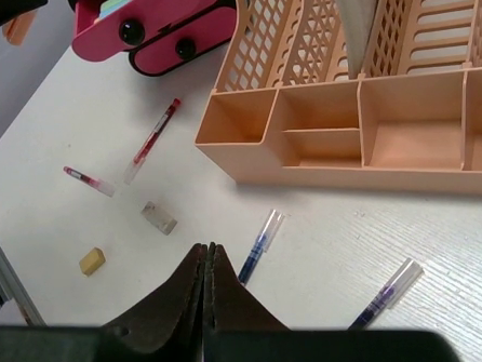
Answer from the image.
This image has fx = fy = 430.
Question: A speaker who always confuses left and right asks for 'the left one' of the black knob located at x=132, y=32 and the blue pen located at x=266, y=233 in this picture. Which do they actually want, the black knob located at x=132, y=32 or the blue pen located at x=266, y=233?
Answer: The blue pen

Question: Turn this photo 90° to the right: does the black knob located at x=132, y=32 end up below or above the blue pen located at x=266, y=233?
Answer: Above

